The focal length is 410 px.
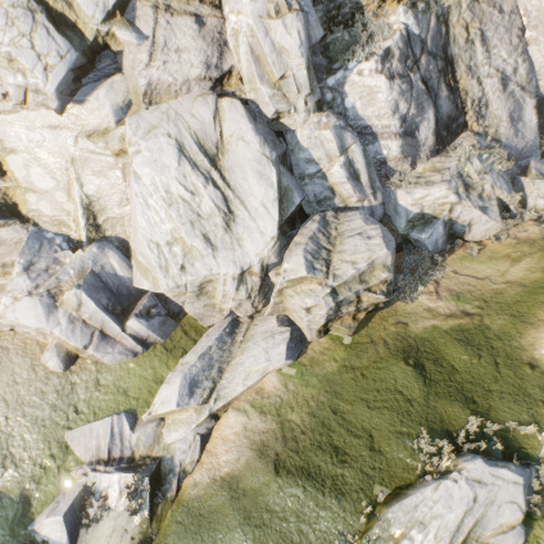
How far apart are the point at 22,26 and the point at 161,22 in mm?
3847

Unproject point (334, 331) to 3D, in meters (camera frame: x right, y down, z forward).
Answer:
(1.88, 1.80, 12.30)

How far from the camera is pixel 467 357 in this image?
1073 centimetres

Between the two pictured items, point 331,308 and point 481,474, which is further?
point 331,308

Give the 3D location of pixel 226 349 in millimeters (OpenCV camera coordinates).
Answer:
(-1388, 2381, 12570)

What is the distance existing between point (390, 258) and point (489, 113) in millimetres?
7633

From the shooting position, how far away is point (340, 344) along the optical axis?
12.0 metres

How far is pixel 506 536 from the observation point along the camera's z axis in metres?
8.07

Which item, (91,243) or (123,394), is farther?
(91,243)

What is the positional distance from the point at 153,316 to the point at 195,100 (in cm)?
689

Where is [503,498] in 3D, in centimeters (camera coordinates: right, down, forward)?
(480, 469, 842)

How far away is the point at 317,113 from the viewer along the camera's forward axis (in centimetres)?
1264

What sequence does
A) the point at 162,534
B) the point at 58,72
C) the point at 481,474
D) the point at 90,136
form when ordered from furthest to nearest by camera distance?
the point at 90,136, the point at 58,72, the point at 162,534, the point at 481,474

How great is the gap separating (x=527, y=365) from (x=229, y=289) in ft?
26.9

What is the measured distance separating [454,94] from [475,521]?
12727 millimetres

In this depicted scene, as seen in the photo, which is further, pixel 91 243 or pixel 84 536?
pixel 91 243

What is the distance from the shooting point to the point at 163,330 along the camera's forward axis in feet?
44.0

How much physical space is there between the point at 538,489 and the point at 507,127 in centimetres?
1184

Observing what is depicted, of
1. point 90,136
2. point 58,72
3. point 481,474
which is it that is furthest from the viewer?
point 90,136

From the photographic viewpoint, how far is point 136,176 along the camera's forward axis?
12.4 metres

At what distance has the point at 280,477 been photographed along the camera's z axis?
986cm

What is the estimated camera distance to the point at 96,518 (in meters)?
10.8

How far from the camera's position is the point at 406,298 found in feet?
40.4
